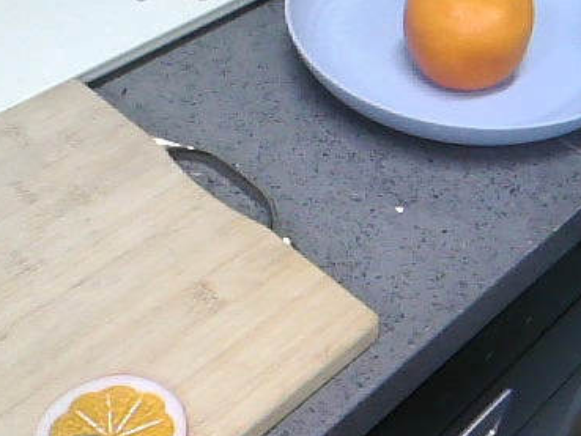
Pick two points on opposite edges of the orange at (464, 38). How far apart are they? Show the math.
True size ≈ 6.7 cm
Edges: (407, 38), (528, 38)
Size in the image = 528 − 407 = 121 px
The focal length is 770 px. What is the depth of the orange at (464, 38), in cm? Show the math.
Distance = focal length × true size / size in the image = 770 × 6.7 / 121 = 42.6 cm
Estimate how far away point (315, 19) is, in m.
0.48
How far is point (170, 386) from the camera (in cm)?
32.7
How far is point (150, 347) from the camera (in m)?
0.34
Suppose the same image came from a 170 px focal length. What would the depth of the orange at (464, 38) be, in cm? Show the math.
Distance = focal length × true size / size in the image = 170 × 6.7 / 121 = 9.4 cm
